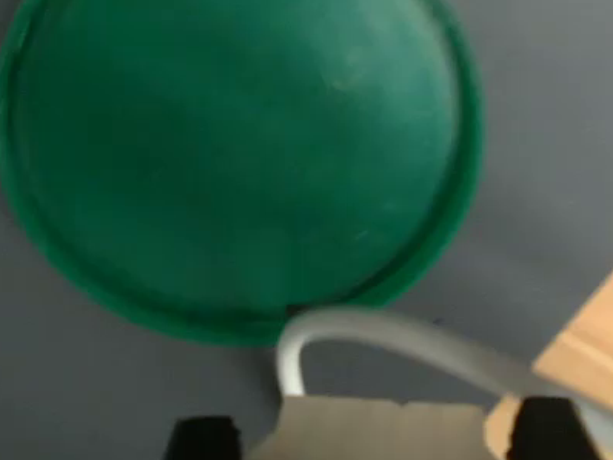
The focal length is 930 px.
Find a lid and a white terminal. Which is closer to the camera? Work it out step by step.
Lid: at (234, 111), depth ≈ 17.2 cm
White terminal: at (365, 434), depth ≈ 10.2 cm
Depths: 10.2 < 17.2
Answer: white terminal
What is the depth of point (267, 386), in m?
0.195
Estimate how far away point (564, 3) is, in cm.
17.1
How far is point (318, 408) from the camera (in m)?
0.105
